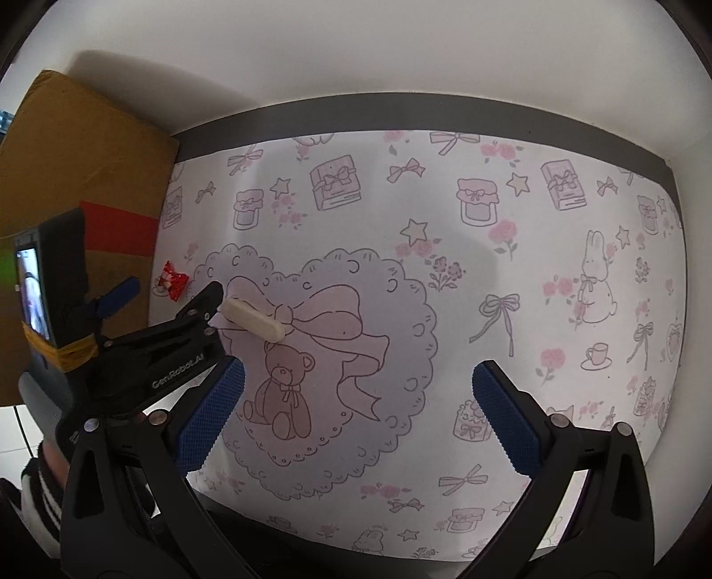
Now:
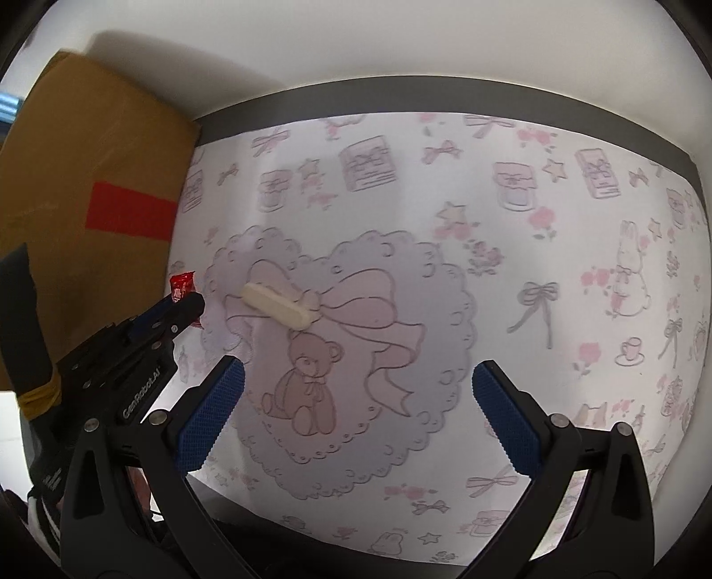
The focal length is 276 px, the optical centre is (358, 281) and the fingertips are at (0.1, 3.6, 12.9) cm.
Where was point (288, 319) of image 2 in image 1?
[263, 332]
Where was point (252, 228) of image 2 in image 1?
[228, 246]
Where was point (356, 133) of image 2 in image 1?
[325, 152]
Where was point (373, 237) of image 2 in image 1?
[340, 254]
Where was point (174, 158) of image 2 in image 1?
[155, 176]
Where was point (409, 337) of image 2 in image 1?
[375, 347]
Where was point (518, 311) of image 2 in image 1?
[479, 322]
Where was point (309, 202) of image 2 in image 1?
[281, 221]
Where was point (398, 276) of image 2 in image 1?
[364, 291]
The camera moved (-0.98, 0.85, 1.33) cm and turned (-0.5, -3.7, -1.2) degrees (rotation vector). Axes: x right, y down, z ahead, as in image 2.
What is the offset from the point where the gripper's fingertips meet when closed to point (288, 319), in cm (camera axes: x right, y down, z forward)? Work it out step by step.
In image 1: (263, 332)
Lens distortion: small
Without the rotation = (263, 332) rotated by (0.5, 3.7, 1.2) degrees = (282, 327)
Disparity in y = 327 - 319 = 8 px, too small to triangulate
Depth by eye ≈ 19.5 cm
Right of the camera ≈ -5.2 cm
Down from the camera ≈ 2.7 cm
From the fingertips = (right, down, depth) - fingertips = (-5.2, 2.7, 19.5) - (0.1, 3.6, 12.9) = (-5.3, -0.9, 6.6) cm
Between the fingers? no
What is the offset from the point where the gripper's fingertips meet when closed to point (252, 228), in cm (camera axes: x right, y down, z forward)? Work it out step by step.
In image 1: (228, 246)
Lens distortion: small
Without the rotation = (228, 246) rotated by (0.5, 3.7, 1.2) degrees = (250, 242)
Disparity in y = 242 - 228 = 14 px
Pixels from centre = 242 - 281 = -39 px
Depth = (focal length × move down - pixels from centre × move ahead) / disparity = (276 × 0.85 - (-39) × 1.33) / 14 = (234.6 - (-51.87)) / 14 = 286.47 / 14 = 20.5 cm
Right of the camera ≈ -8.5 cm
Down from the camera ≈ -4.2 cm
From the fingertips = (right, down, depth) - fingertips = (-8.5, -4.2, 20.5) - (0.1, 3.6, 12.9) = (-8.6, -7.8, 7.6) cm
Between the fingers? no
